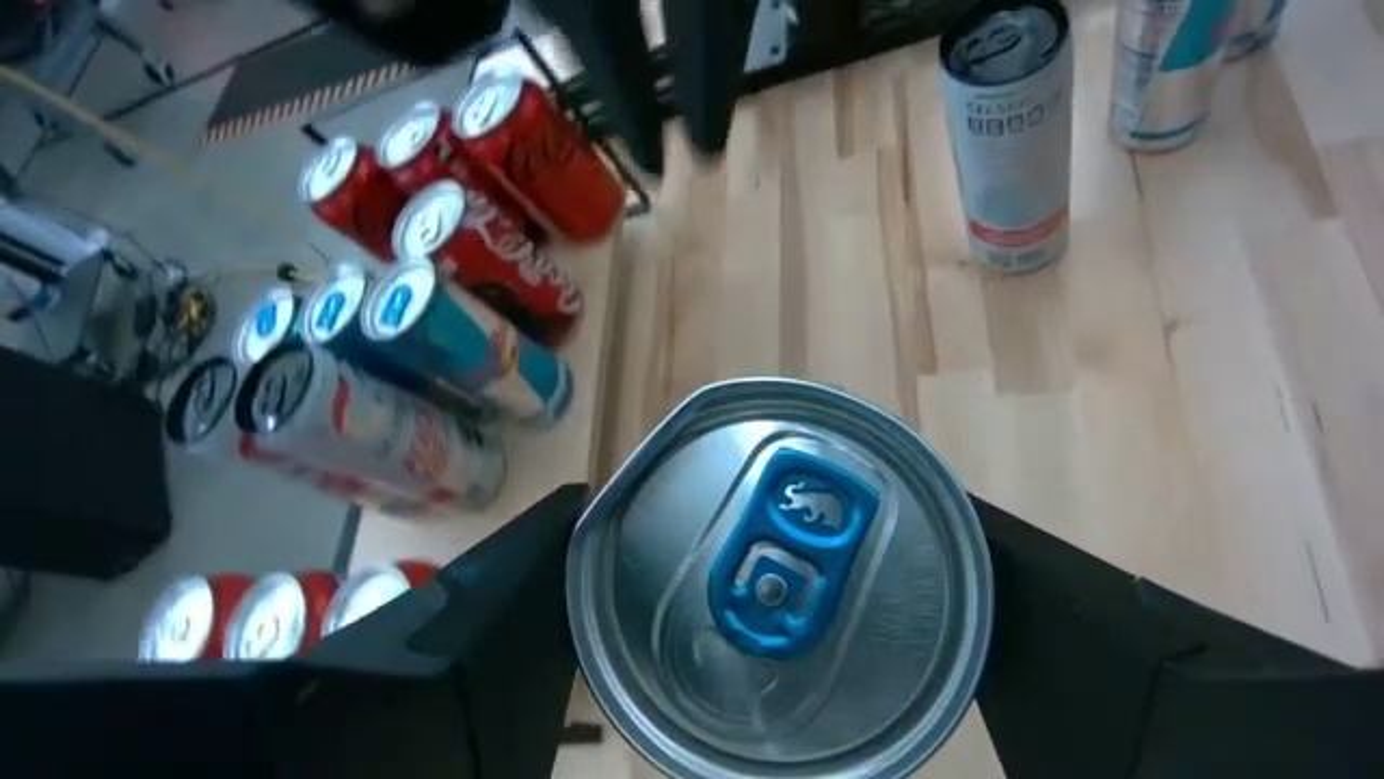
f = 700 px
Does the blue canned beverage @ <424, 321> measure under 3cm across?
no
Moving the blue canned beverage @ <424, 321> horizontally to reach the can @ <781, 587>: right or left?
right
Relative to the camera, is the blue canned beverage @ <424, 321> closer or farther than the can @ <781, 587>?
farther
With respect to the picture, does the blue canned beverage @ <424, 321> head down or up to reach the can @ <781, 587>?
down
